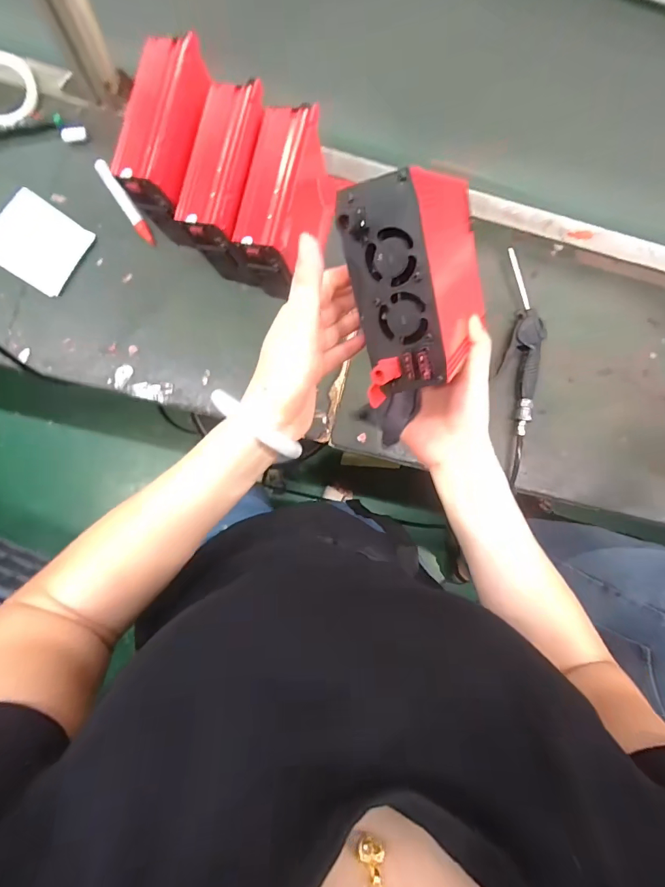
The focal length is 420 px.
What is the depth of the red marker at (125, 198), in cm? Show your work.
Edge pixels: (97, 160), (153, 246)
Actual size across the line of sight ~ 14.7 cm
Apparent size = sqrt((153 - 97)**2 + (246 - 160)**2) = 103 px
Depth = focal length * actual size / apparent size = 420 * 14.7 / 103 = 59.9 cm
